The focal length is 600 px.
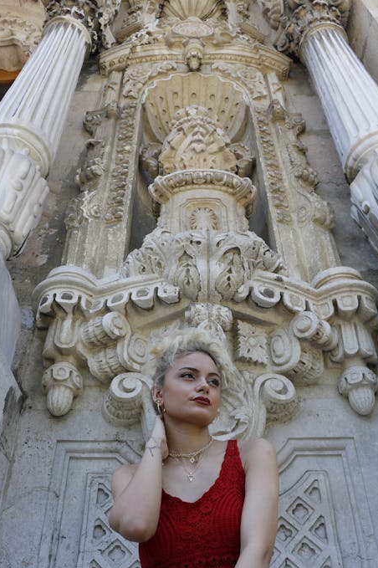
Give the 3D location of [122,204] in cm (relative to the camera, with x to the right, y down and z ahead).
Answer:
(-60, -71, 541)

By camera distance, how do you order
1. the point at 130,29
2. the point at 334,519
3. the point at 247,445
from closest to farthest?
the point at 247,445
the point at 334,519
the point at 130,29

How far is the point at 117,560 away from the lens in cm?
307

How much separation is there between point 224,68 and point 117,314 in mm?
4789

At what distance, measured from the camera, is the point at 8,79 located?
8.81 meters

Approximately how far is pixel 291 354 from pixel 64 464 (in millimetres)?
1524

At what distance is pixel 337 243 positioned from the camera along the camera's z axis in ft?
17.0

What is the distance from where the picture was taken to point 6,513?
10.6 feet

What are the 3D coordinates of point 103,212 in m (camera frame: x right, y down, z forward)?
(-0.76, -0.64, 5.36)

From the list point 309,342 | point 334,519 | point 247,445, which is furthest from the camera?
point 309,342

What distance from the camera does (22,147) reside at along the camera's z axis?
15.0 feet

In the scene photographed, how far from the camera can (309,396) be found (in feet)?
12.4

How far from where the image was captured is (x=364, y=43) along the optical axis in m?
7.18

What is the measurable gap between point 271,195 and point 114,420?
112 inches

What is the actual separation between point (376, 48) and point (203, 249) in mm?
4323

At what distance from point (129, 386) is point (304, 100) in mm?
5268

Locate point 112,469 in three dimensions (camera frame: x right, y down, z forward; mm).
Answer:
(-437, 1062, 3432)

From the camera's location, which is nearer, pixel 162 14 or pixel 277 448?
pixel 277 448

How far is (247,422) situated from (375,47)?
5.29 meters

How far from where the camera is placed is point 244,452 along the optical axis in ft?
7.66

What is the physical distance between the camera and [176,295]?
3.81 meters

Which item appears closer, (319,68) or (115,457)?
(115,457)
